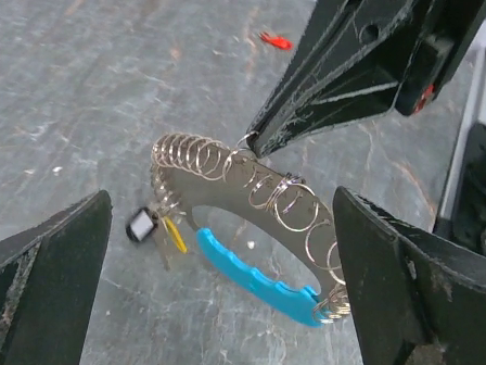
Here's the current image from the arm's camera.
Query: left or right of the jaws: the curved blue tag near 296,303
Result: right
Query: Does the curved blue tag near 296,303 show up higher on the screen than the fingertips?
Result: no
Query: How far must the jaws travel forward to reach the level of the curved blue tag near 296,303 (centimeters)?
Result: 0.7
